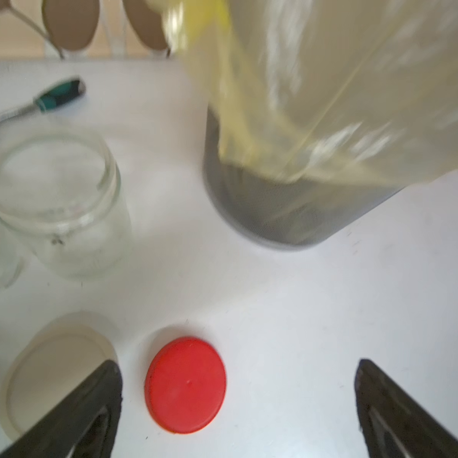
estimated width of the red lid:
6.9 cm
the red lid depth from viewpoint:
21.7 cm
